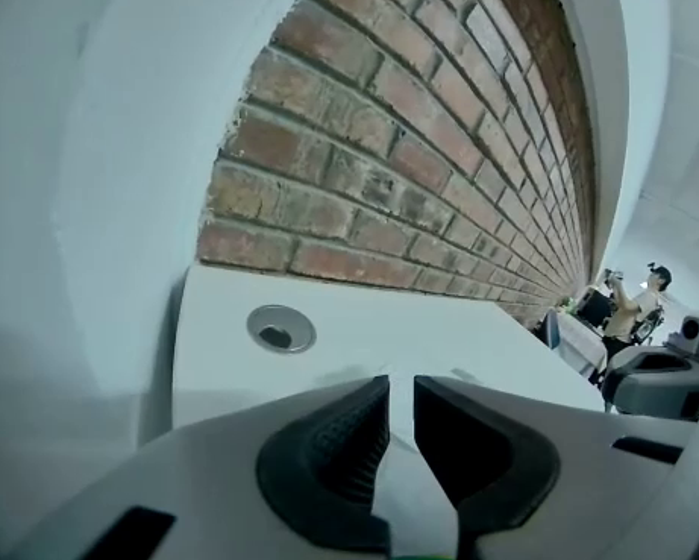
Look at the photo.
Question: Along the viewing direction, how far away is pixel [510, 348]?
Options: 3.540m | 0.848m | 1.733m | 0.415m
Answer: 0.415m

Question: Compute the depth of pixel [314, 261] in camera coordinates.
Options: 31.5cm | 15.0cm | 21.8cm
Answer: 31.5cm

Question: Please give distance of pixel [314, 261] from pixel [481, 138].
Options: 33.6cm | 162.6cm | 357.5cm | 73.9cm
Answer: 33.6cm

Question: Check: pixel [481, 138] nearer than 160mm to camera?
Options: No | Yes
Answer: No

